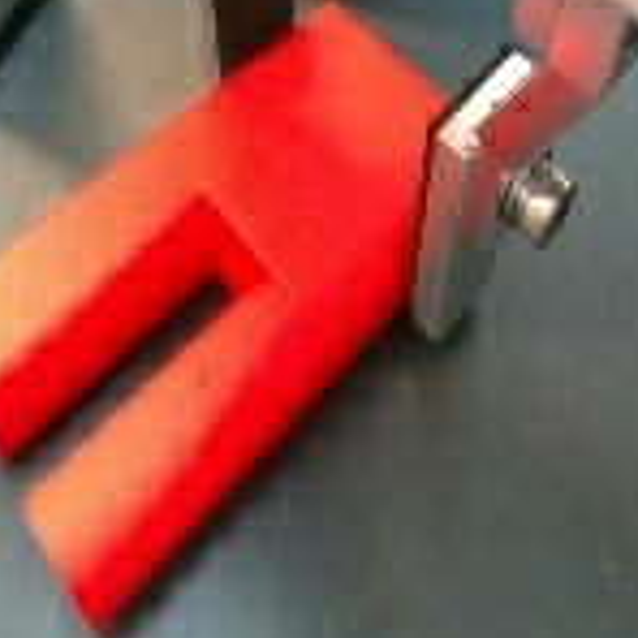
Looking through the camera, the red peg at (308, 148) is about 142 mm away.
Between the surface at (135, 101) and the surface at (2, 381), the one that comes first in depth is the surface at (2, 381).
From the viewpoint of this photo, the surface at (316, 183) is 139 mm away.
Comparing how far the surface at (394, 528) and the surface at (321, 66) are from the camera, the farther is the surface at (321, 66).
The camera is separated from the surface at (377, 321) by 137 mm.
The photo places the surface at (316, 148) at a depth of 142 mm.
distance from the red peg at (308, 148) to the surface at (394, 528) is roughly 61 mm
